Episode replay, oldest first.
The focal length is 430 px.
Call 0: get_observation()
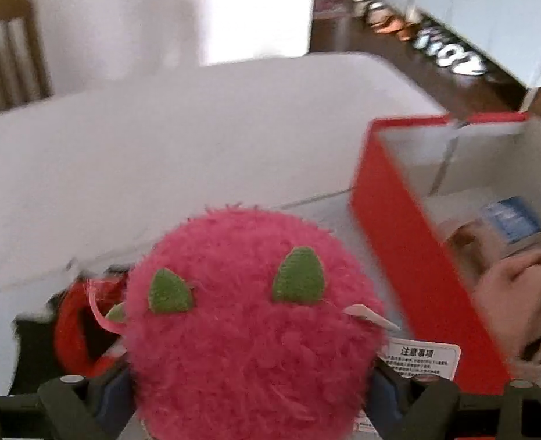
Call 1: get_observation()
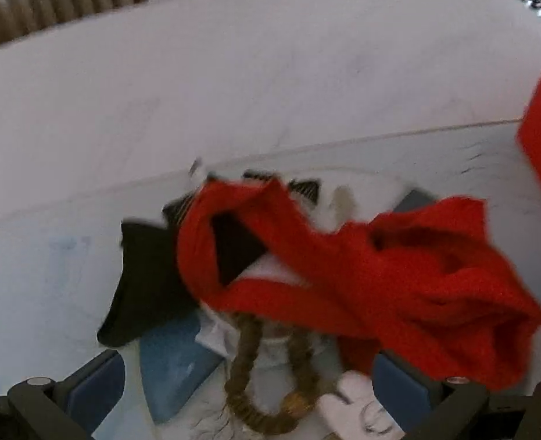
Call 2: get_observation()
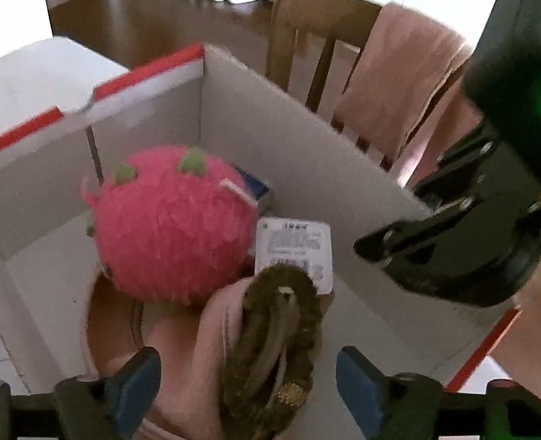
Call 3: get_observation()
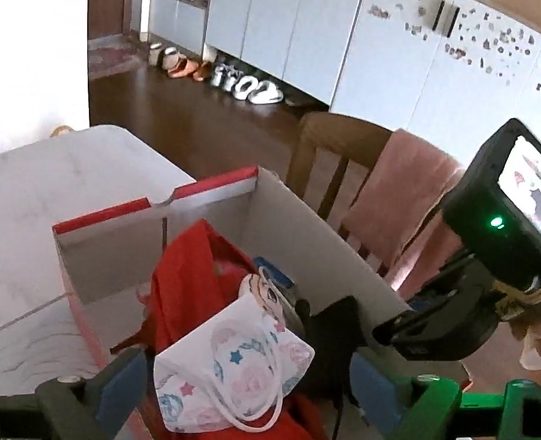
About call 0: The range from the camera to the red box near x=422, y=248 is 30 centimeters.
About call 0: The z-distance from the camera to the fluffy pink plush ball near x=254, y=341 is 11 centimeters.
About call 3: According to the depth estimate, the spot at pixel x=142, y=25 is 280 centimeters from the camera.
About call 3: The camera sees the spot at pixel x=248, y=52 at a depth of 234 centimeters.
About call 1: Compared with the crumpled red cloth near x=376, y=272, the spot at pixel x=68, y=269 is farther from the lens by 7 centimeters.
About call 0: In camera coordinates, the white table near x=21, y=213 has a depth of 40 centimeters.
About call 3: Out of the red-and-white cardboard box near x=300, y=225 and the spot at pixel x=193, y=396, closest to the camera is the spot at pixel x=193, y=396.
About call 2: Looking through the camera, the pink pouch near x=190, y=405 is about 20 centimeters away.
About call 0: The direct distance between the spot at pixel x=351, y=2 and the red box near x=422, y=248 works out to 282 centimeters.
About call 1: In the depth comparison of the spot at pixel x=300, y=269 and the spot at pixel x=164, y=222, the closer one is the spot at pixel x=300, y=269.
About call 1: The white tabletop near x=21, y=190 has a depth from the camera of 32 centimeters.
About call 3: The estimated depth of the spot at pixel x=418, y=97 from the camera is 177 centimeters.
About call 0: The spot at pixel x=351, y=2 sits 264 centimeters from the camera.
